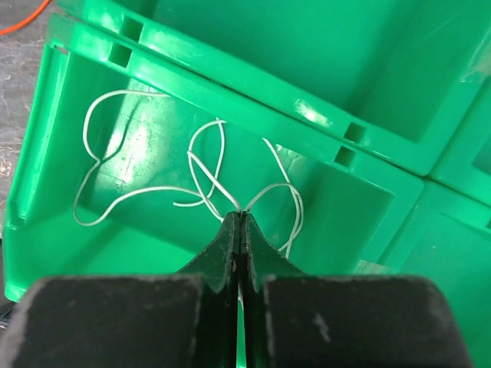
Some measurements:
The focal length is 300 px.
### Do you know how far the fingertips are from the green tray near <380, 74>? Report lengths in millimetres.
about 120 millimetres

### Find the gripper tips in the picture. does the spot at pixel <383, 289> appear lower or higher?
lower

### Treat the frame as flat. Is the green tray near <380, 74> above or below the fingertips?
above

